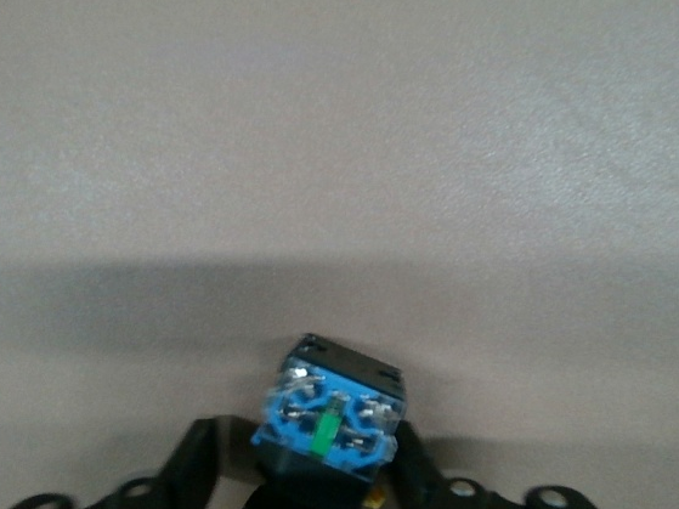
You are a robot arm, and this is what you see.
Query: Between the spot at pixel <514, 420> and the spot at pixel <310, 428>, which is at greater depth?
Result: The spot at pixel <514, 420>
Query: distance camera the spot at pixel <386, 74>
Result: 14.3 centimetres
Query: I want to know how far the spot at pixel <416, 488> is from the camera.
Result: 11.5 centimetres
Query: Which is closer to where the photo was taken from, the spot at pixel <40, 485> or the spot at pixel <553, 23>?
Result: The spot at pixel <553, 23>
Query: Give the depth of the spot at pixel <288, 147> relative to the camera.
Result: 14.7 centimetres
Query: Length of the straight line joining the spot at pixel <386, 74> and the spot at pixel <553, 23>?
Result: 5.0 centimetres
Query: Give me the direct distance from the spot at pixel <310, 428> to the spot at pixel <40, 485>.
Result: 11.3 centimetres
